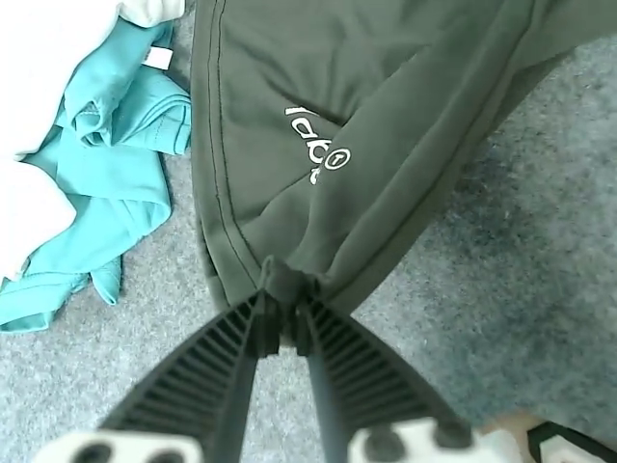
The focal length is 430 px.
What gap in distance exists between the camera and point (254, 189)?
0.235 meters

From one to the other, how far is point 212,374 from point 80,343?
0.787 ft

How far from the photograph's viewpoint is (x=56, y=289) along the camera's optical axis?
0.276 metres

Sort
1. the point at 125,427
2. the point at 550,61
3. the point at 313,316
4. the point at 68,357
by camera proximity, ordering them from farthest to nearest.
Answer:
the point at 68,357 > the point at 550,61 > the point at 313,316 > the point at 125,427

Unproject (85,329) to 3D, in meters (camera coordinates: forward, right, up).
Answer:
(0.291, -0.147, -0.064)

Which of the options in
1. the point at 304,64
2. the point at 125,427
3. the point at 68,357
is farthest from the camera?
the point at 68,357

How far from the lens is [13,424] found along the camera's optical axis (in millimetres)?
307

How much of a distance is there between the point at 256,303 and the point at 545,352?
0.477 ft

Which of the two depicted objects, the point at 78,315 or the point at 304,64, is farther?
the point at 78,315

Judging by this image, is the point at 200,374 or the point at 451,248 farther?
the point at 451,248

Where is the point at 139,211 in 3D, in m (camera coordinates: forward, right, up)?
(0.267, -0.102, 0.013)

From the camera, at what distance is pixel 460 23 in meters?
0.205

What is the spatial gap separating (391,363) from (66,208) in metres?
0.233

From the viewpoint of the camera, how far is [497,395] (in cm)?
20.0

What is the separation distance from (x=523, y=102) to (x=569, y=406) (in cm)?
13.9

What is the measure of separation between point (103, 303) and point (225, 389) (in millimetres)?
229

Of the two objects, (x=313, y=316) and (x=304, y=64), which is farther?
(x=304, y=64)

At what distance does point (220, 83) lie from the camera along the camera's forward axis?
9.75 inches

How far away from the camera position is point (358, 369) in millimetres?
96

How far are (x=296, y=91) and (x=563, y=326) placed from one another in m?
0.172

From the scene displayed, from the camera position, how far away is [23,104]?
0.843 ft

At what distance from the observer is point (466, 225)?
0.695ft

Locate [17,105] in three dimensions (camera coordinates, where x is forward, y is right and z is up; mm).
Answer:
(258, -171, 75)
